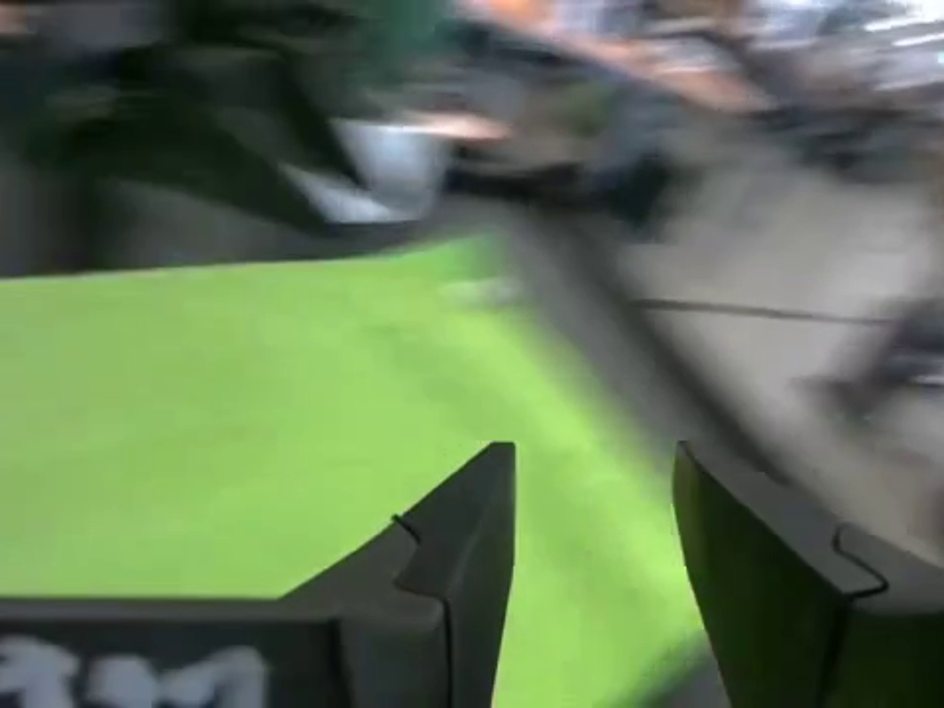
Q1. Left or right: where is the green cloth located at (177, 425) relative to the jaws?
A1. left

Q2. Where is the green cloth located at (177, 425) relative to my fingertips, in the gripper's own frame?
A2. Left by 16.1 cm; down by 6.5 cm; forward by 14.5 cm

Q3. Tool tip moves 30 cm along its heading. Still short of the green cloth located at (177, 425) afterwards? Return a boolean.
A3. False

